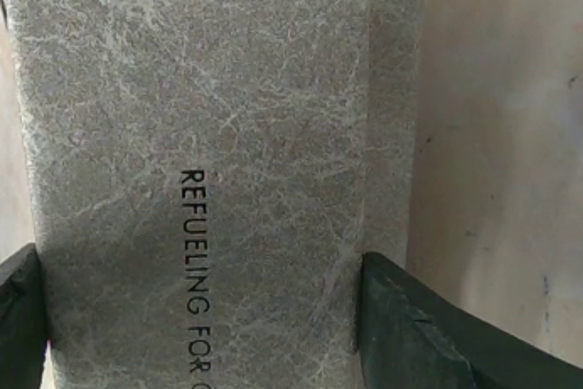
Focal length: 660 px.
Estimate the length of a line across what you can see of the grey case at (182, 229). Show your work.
True size ~ 7.9 cm
Endpoints: (36, 229), (405, 229)
Size in pixels = 405 - 36 = 369 px
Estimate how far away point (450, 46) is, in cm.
17.5
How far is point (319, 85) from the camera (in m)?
0.116
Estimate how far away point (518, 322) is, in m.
0.162
